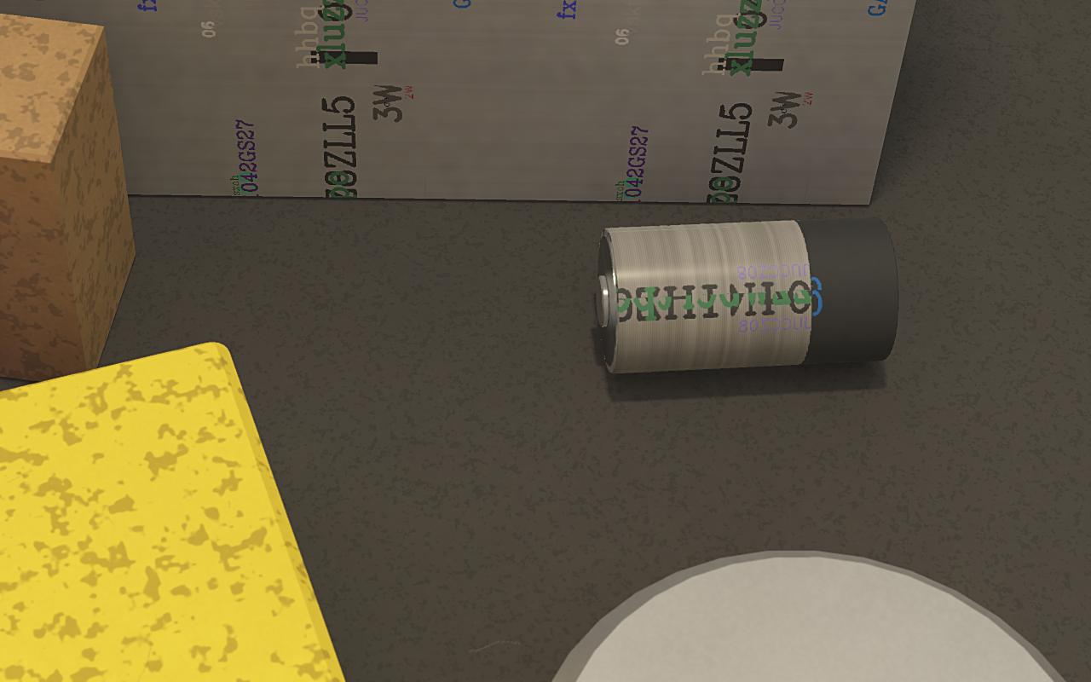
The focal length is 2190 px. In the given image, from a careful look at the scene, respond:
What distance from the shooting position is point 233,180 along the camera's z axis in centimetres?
41.7

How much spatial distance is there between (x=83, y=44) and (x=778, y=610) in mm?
147

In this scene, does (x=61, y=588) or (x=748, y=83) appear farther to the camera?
(x=748, y=83)

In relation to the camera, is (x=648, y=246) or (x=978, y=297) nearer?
(x=648, y=246)

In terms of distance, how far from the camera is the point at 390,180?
418 millimetres

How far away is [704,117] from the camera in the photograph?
407mm

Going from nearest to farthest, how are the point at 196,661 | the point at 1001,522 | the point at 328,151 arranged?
the point at 196,661 → the point at 1001,522 → the point at 328,151

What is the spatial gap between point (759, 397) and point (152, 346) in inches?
4.32

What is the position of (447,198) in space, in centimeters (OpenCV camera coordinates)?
(-1.9, -2.7, 42.2)

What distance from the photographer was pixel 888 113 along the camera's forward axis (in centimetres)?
40.8

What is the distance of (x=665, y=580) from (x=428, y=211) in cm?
11.7

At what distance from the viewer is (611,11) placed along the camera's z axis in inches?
15.24

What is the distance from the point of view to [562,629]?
1.183ft

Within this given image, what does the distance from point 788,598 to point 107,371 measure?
0.366 ft

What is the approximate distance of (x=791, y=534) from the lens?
0.375 metres

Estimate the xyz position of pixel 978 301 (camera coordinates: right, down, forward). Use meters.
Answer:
(0.082, -0.007, 0.412)

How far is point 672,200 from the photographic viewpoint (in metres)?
0.424

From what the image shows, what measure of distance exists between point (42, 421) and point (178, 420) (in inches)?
0.82

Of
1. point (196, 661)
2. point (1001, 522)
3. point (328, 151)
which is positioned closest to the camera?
point (196, 661)

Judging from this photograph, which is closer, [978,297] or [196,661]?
[196,661]

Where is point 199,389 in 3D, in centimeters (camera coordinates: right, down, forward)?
(-5.4, 0.8, 34.2)

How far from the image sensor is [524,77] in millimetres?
399

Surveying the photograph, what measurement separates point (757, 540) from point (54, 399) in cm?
12.0
